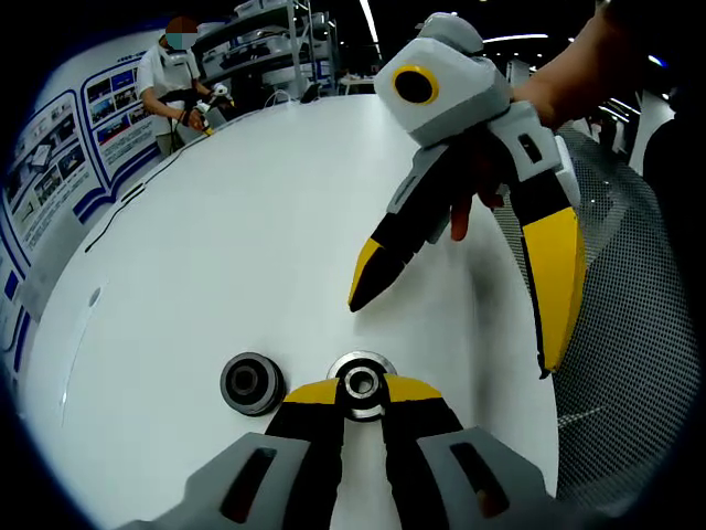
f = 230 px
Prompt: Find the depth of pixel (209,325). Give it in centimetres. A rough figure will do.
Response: 17 centimetres

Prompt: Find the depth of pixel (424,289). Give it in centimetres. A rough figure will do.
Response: 18 centimetres

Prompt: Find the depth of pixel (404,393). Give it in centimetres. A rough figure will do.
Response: 9 centimetres

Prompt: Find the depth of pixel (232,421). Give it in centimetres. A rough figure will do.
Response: 12 centimetres

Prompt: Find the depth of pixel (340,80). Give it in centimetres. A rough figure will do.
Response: 313 centimetres

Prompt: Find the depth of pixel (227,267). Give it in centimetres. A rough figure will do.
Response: 22 centimetres

